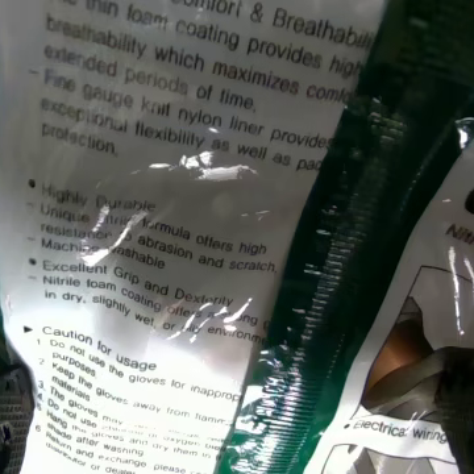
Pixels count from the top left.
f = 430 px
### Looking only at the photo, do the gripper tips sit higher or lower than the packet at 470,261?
lower

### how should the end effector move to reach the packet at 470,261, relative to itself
4.3cm to the right, then 3.5cm up, then 0.5cm back

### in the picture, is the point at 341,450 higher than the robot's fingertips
no

